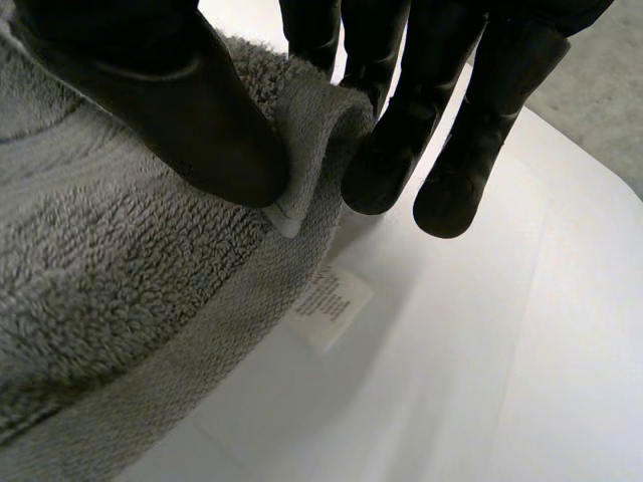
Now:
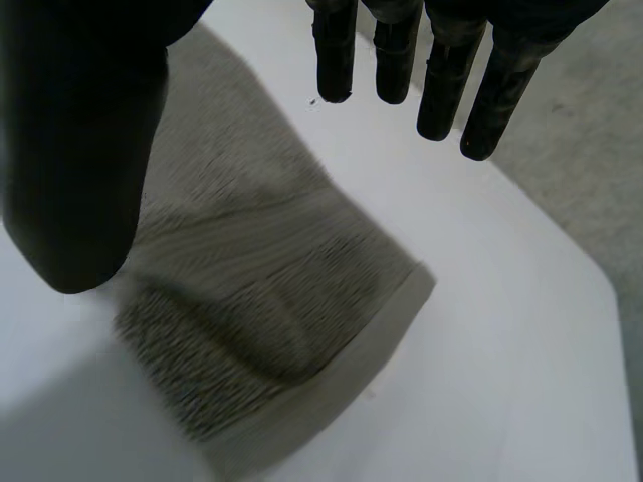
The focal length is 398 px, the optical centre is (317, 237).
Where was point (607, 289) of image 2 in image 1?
[636, 206]
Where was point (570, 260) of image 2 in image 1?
[589, 178]
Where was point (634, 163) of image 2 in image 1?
out of view
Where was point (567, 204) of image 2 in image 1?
[581, 115]
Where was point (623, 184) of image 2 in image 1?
out of view
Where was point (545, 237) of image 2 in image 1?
[557, 156]
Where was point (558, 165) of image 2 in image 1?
[566, 70]
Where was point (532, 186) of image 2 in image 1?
[539, 100]
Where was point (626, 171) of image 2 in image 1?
out of view
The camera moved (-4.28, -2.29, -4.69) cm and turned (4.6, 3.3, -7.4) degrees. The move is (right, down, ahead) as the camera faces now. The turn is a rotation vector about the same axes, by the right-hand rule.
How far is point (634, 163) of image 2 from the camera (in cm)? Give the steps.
Match in image 1: out of view, so can't triangulate
Depth by eye ≈ 50.8 cm
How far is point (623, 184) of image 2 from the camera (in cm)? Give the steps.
Match in image 1: out of view, so can't triangulate
Depth by eye ≈ 52.3 cm
